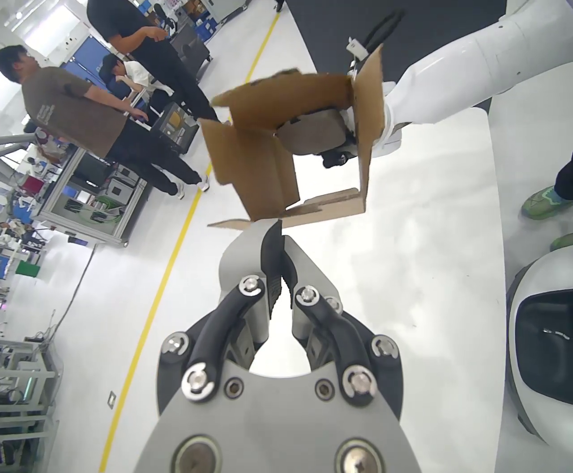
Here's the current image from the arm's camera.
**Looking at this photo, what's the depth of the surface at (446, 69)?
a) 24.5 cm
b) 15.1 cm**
a

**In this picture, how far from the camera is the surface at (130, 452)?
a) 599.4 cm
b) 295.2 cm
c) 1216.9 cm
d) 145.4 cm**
d

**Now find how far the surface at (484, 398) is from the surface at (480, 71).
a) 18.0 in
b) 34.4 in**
a

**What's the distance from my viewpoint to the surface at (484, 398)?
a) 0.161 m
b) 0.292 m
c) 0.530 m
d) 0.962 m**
b

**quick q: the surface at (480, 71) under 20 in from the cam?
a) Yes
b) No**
a

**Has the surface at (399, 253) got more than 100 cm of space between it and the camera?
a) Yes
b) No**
b

